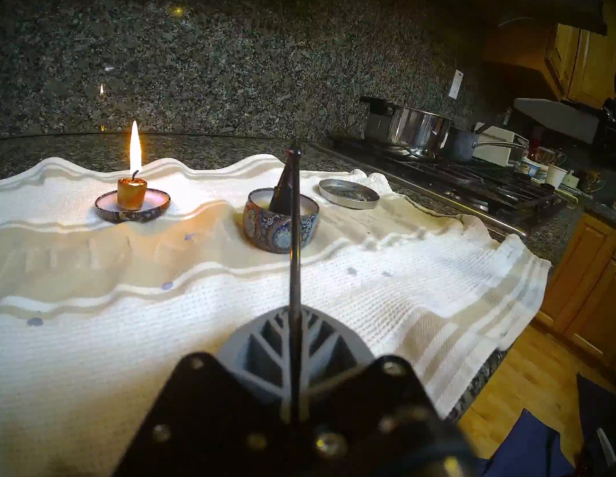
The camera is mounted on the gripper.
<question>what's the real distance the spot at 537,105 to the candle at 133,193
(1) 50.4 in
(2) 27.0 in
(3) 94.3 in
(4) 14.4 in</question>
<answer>(4) 14.4 in</answer>
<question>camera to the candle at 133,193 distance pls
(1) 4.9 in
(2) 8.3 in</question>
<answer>(2) 8.3 in</answer>
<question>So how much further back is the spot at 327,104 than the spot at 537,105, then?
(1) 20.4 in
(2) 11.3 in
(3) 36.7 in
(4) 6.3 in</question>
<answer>(1) 20.4 in</answer>
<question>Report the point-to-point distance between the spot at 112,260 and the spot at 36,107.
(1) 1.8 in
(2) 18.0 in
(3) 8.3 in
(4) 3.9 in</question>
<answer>(2) 18.0 in</answer>
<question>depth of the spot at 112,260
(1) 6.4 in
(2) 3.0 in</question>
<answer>(1) 6.4 in</answer>
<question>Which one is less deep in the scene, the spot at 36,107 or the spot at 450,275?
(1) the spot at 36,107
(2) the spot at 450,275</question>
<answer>(2) the spot at 450,275</answer>
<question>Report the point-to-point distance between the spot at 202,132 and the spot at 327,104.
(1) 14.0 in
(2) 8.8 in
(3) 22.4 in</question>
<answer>(1) 14.0 in</answer>
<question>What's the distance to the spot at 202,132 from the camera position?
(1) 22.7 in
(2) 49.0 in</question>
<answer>(1) 22.7 in</answer>
